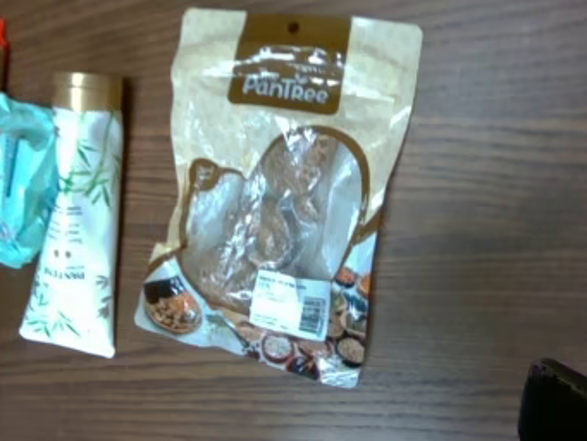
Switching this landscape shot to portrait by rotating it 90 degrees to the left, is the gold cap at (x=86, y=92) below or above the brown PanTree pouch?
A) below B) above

A

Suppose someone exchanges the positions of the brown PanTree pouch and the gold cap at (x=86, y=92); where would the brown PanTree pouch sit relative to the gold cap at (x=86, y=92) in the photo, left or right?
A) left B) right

A

